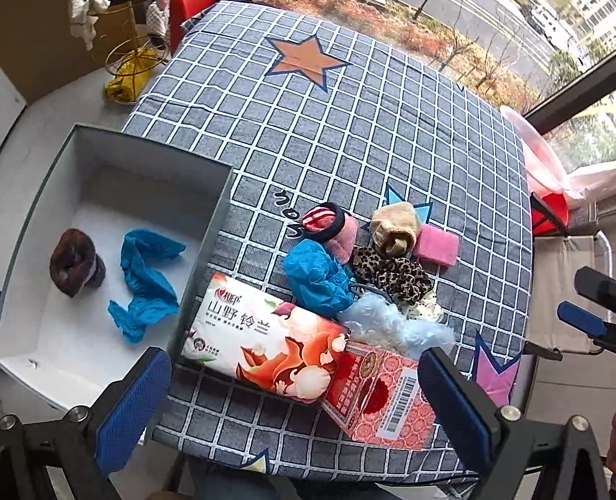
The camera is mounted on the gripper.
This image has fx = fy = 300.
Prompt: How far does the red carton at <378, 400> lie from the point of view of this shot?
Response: 0.207 m

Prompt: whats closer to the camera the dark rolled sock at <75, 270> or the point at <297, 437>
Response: The dark rolled sock at <75, 270>

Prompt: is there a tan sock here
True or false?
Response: True

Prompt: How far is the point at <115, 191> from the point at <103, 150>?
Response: 0.059 m

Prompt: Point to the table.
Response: <350, 131>

